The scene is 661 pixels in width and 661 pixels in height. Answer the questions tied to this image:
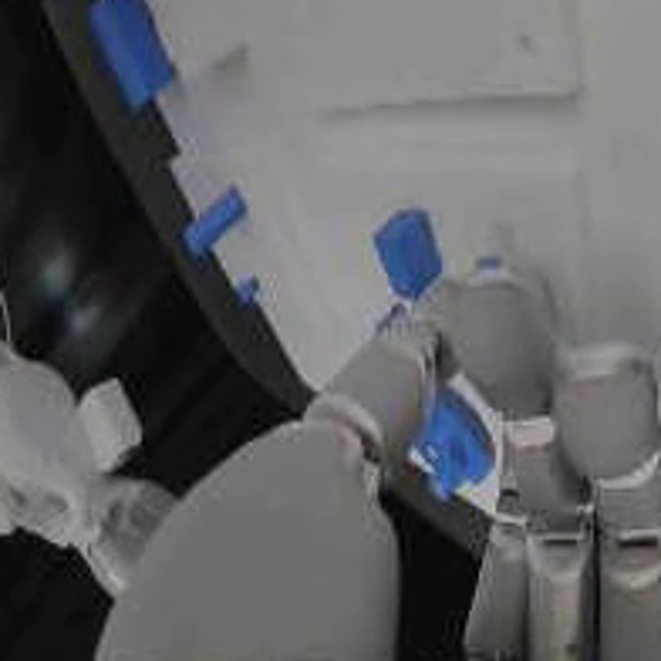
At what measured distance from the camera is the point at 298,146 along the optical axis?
8.43 inches

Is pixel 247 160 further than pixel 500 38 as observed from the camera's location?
Yes

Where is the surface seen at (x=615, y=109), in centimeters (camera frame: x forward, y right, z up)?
(8.9, 6.4, 4.4)

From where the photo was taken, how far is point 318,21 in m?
0.145

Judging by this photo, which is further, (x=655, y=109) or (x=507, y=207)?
(x=507, y=207)

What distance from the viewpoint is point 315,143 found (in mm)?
201

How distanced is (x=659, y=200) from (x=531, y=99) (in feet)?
0.128

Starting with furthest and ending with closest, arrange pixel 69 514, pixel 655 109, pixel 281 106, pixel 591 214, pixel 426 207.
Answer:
1. pixel 69 514
2. pixel 281 106
3. pixel 426 207
4. pixel 591 214
5. pixel 655 109

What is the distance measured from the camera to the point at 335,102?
16.2cm

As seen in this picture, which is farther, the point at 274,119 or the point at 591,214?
the point at 274,119

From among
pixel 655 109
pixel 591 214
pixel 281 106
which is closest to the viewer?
pixel 655 109

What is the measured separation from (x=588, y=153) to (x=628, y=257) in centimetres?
2.6

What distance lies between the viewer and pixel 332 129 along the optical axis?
7.27 inches

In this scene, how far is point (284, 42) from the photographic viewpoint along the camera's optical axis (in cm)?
17.7

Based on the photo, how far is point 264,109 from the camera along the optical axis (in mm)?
220

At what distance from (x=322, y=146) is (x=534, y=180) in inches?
4.29

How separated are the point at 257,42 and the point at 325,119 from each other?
45 millimetres

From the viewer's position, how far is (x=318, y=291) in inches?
11.28

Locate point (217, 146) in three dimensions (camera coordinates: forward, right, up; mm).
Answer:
(291, -75, 94)

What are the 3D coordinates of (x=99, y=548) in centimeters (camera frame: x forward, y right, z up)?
(34.7, -19.9, -13.5)

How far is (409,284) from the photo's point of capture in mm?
155

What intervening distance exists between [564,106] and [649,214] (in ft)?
0.101

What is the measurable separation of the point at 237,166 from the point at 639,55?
217mm
